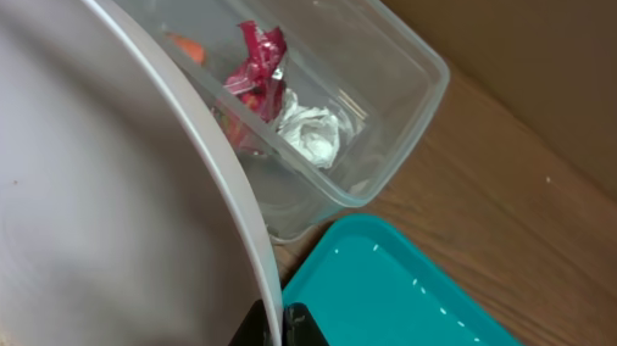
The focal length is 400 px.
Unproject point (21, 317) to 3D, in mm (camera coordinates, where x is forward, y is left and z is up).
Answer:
(120, 93, -47)

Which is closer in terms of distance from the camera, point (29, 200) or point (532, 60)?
point (29, 200)

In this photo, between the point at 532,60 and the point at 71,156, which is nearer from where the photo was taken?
the point at 71,156

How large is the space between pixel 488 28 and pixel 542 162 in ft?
0.612

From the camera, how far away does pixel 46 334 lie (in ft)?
0.389

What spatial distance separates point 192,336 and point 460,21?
516 mm

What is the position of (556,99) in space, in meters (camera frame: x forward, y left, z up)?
(0.520, -0.311, 0.092)

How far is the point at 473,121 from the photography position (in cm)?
50.8

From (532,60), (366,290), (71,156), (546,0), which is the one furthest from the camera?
(532,60)

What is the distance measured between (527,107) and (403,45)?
0.969 ft

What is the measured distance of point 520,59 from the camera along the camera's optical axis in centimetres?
50.8

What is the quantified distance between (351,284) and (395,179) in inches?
4.99

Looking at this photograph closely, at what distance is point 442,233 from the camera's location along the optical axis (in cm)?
39.8

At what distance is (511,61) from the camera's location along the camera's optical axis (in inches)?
20.26

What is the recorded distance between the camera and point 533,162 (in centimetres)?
52.6

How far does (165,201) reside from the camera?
101 mm

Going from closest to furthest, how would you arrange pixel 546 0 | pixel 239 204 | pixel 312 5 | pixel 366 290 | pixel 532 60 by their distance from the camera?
pixel 239 204 < pixel 366 290 < pixel 312 5 < pixel 546 0 < pixel 532 60

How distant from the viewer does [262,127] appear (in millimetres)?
220

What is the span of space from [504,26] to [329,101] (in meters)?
0.255

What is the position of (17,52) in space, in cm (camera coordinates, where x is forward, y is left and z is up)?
(10.1, 7.8, 3.2)

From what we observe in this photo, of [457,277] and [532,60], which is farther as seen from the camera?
[532,60]

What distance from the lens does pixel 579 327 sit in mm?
426

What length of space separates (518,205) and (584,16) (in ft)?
0.709
